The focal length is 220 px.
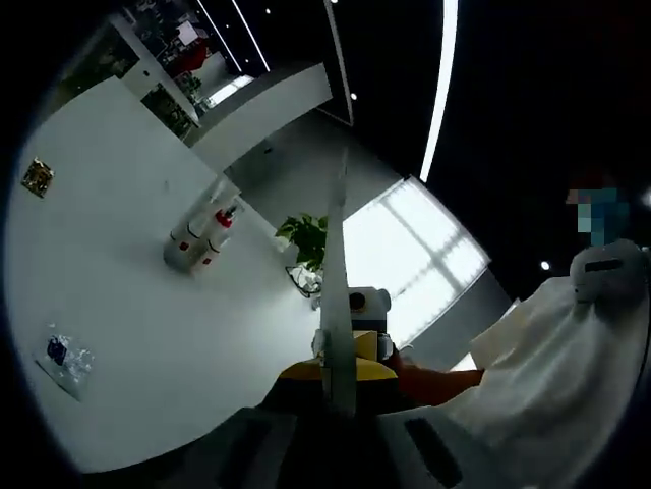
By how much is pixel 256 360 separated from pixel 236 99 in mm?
3050

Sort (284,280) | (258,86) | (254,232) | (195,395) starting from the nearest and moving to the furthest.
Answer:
(195,395) → (284,280) → (254,232) → (258,86)

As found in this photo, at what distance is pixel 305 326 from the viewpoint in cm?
79.5

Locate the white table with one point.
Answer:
[132, 306]

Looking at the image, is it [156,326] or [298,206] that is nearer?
[156,326]

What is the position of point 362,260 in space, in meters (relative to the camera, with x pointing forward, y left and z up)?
(2.703, -0.340, -0.028)

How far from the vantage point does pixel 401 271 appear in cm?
260.9

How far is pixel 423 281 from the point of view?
2541 mm

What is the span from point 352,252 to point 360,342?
260.8 centimetres

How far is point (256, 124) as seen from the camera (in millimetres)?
2339

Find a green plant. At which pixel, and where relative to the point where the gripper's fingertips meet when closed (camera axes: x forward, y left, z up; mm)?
(308, 240), offset (1117, 154, 150)

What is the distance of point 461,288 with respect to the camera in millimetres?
2451

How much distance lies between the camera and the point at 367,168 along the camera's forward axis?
2992 mm

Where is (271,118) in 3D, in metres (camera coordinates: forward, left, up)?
(2.388, 0.880, 1.895)

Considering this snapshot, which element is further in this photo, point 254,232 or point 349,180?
point 349,180

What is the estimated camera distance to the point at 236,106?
1.982m

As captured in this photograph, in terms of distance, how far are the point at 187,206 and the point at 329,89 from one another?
304.9cm

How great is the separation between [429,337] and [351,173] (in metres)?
2.486

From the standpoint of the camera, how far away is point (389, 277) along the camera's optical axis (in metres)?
2.610
